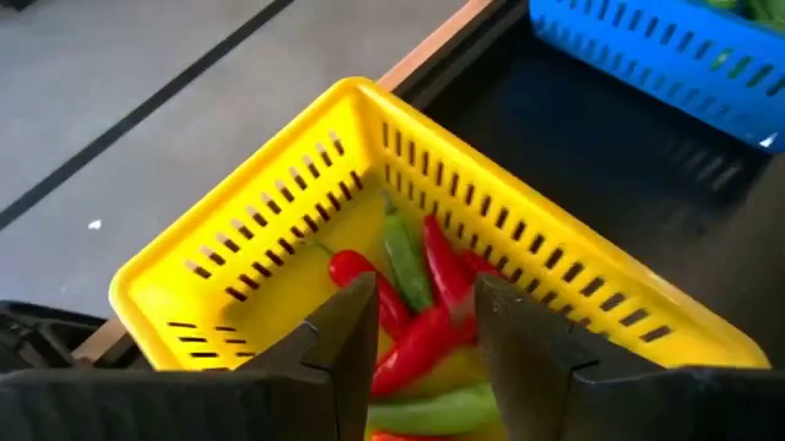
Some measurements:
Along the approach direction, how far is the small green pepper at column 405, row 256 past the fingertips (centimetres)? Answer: 5.6 cm.
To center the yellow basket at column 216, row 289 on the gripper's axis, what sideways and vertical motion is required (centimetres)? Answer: The alignment correction needed for the yellow basket at column 216, row 289 in gripper coordinates is 8.0 cm to the left and 2.2 cm down.
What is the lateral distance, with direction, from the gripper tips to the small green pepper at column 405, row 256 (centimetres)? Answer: Just about 0.6 cm to the left.
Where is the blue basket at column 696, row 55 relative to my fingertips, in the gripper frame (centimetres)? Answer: Measured from the fingertips in the gripper's frame, the blue basket at column 696, row 55 lies 11.0 cm to the right, 6.5 cm up and 7.4 cm forward.
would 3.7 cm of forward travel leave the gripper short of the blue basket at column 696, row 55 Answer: yes
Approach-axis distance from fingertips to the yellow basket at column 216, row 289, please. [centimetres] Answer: That'd be 4.1 cm.
